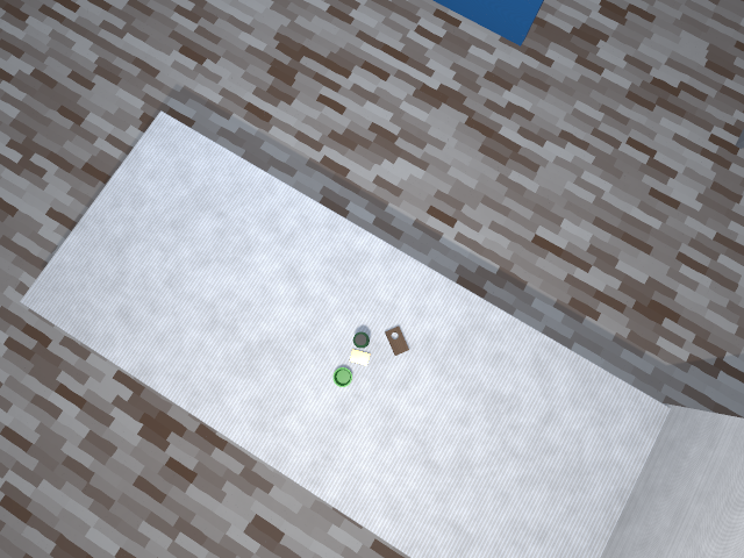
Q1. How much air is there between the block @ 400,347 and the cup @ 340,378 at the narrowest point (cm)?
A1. 13.3 cm

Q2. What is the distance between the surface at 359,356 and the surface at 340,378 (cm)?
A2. 8.5 cm

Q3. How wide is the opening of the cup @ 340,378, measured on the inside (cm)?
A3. 4.6 cm

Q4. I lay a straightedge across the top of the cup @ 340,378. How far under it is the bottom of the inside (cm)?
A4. 3.0 cm

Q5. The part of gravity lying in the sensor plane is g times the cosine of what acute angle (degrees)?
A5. 81°

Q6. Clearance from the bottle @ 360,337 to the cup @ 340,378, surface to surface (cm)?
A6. 6.6 cm

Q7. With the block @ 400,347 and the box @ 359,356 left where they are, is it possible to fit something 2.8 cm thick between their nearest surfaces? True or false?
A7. True

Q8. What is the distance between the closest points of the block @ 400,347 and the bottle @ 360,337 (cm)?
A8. 4.8 cm

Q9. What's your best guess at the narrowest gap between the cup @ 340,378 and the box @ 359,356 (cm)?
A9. 2.1 cm

